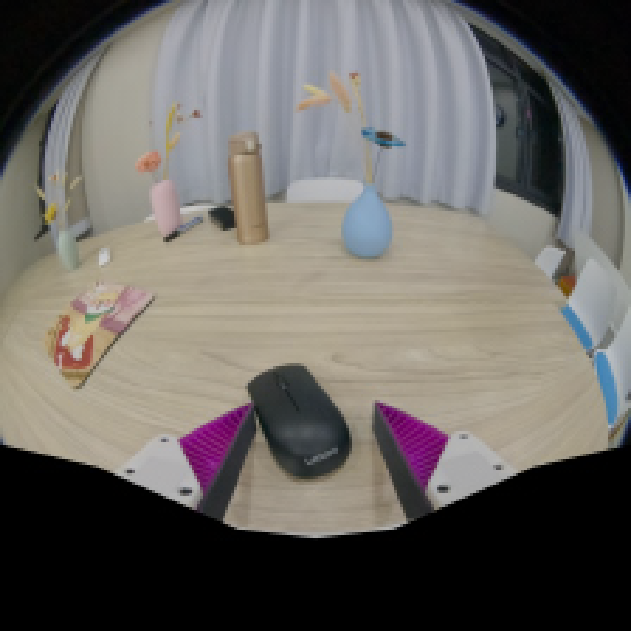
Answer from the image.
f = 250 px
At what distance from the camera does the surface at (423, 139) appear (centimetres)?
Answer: 80.8
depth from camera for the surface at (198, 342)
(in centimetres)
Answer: 25.9
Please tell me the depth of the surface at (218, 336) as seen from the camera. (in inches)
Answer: 10.5
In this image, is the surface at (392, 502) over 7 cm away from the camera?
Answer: Yes
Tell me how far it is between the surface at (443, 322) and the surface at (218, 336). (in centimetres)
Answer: 27.8
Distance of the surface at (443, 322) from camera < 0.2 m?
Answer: No
